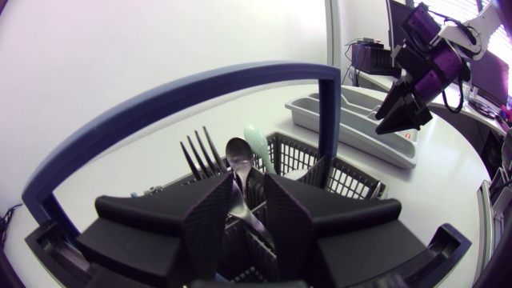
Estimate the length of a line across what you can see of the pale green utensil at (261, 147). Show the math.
Physical span: about 5.3 cm
Endpoints: (248, 126), (272, 165)
Apparent span = sqrt((272 - 248)^2 + (165 - 126)^2) = 46 px
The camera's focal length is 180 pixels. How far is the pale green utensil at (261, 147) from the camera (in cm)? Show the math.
Depth = focal length * physical span / apparent span = 180 * 5.3 / 46 = 20.7 cm
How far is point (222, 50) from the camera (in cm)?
63.8
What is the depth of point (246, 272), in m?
0.156
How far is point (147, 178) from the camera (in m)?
0.340
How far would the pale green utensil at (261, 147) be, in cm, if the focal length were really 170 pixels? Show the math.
Depth = focal length * physical span / apparent span = 170 * 5.3 / 46 = 19.6 cm
